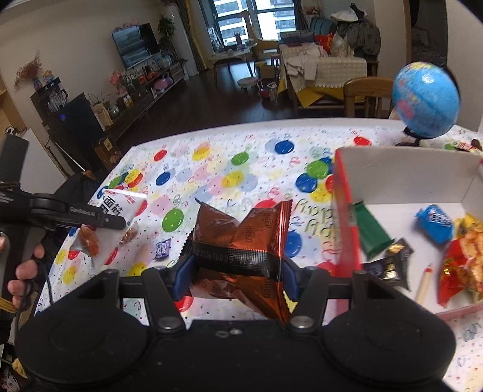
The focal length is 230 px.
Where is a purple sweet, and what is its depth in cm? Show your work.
Pixel: (162, 249)
Edge pixels: (160, 260), (164, 240)
Size in the image = sqrt((164 - 160)^2 + (260 - 240)^2) = 20 px
Real size ≈ 3.3 cm
Depth = focal length * real size / size in the image = 230 * 3.3 / 20 = 38.0 cm
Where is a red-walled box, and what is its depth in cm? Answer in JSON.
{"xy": [344, 211], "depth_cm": 22.6}
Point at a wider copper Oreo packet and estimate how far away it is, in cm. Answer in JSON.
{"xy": [241, 241], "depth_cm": 12.9}
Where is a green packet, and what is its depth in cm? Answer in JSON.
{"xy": [371, 232], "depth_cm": 27.7}
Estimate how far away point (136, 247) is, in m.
0.376
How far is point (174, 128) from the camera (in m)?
2.394
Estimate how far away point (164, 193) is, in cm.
46.0
